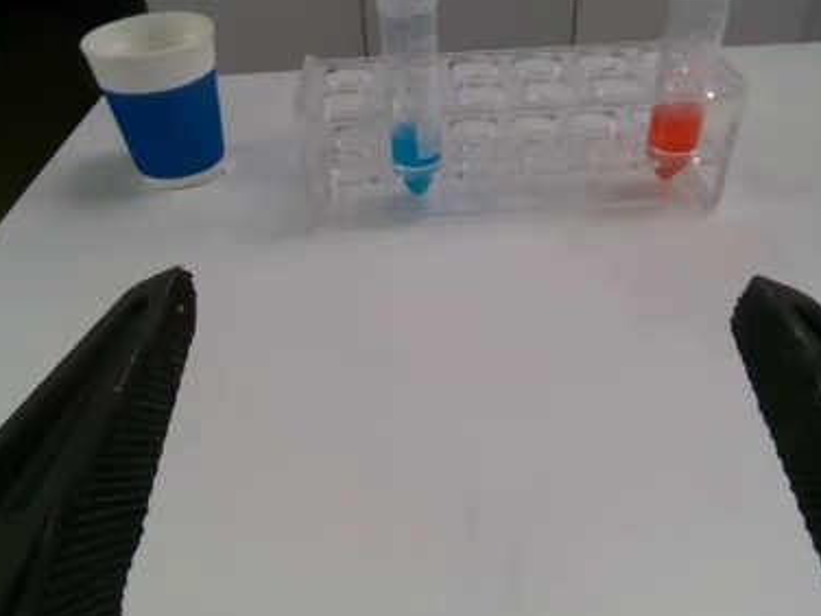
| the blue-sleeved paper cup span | 10.6 cm |
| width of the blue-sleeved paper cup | 6.3 cm |
